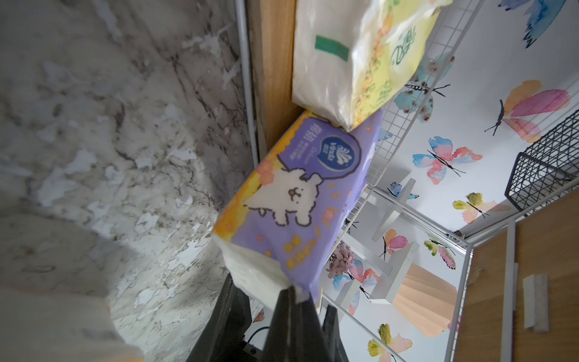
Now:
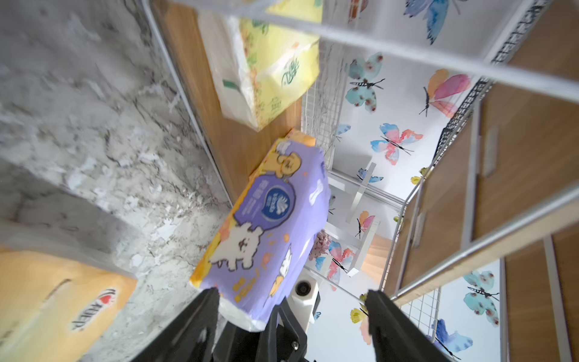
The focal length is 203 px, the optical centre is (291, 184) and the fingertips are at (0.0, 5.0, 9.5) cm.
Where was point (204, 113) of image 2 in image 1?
[268, 88]
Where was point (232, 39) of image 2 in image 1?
out of view
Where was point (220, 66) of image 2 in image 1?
[324, 9]
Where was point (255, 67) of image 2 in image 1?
[393, 15]
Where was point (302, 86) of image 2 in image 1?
[407, 73]
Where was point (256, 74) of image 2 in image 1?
[388, 29]
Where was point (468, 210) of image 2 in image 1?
out of view
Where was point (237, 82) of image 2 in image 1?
[348, 40]
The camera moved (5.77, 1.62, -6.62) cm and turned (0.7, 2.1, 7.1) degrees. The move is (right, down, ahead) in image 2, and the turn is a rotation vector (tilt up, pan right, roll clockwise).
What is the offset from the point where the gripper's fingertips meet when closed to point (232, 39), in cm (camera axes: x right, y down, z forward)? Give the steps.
Same point in image 1: out of view, so can't triangulate
Depth ≈ 13.4 cm
Right of the camera ≈ -3.9 cm
Down from the camera ≈ -9.0 cm
Offset = (right, down, depth) - fingertips = (-3.9, -9.0, 13.4) - (0.0, 5.0, 9.5) = (-3.9, -14.0, 3.9) cm
Would closing now pinch that exact spot? no
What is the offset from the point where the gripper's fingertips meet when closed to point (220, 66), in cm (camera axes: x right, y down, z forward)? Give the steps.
Same point in image 1: (324, 9)
Lens distortion: small
Without the rotation = (324, 9) rotated by (-0.7, -2.1, -7.1) degrees = (295, 12)
Shift in x = 295 - 220 = 75 px
Pixels from centre = 295 - 291 = 4 px
Depth = (focal length · move right - pixels from centre · move ahead) / shift = (203 · 5.77 - 4 · (-6.62)) / 75 = (1171.31 - (-26.48)) / 75 = 1197.79 / 75 = 16.0 cm
Right of the camera ≈ -5.7 cm
Down from the camera ≈ -8.7 cm
Offset = (right, down, depth) - fingertips = (-5.7, -8.7, 16.0) - (0.0, 5.0, 9.5) = (-5.7, -13.7, 6.5) cm
Would closing now pinch that exact spot? no
